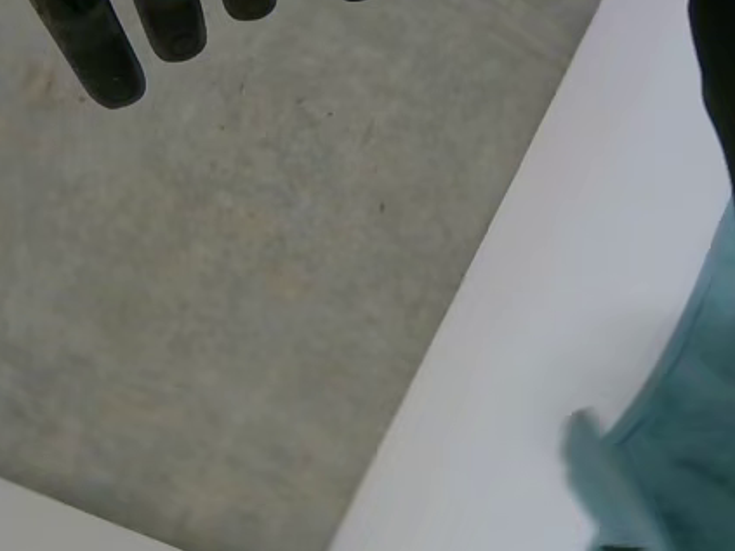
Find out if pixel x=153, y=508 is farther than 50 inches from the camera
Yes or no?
no
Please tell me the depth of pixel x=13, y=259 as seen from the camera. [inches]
23.1
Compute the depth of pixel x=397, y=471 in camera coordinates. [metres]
0.584
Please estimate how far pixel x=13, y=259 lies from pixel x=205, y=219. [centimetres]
16.5
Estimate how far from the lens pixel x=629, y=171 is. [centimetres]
43.8
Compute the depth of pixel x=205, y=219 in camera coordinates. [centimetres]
60.8
